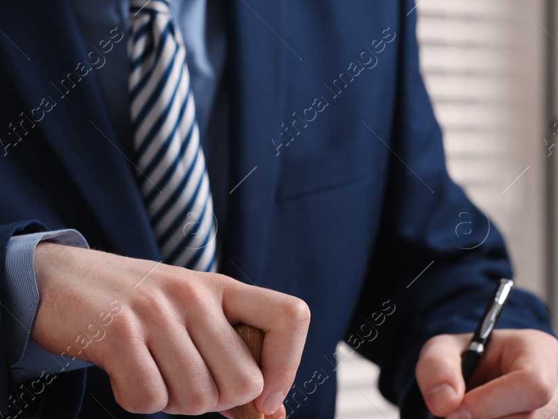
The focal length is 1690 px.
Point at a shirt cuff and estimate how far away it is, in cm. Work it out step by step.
Location: (30, 306)
Edge pixels: (29, 380), (31, 234)
Size in pixels = sqrt((31 - 29)^2 + (380 - 234)^2) = 146 px
Actual size: about 6.6 cm
Depth = focal length * actual size / size in pixels = 1690 * 6.6 / 146 = 76.4 cm
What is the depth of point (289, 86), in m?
1.057
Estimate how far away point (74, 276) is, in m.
0.758
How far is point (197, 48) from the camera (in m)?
1.020
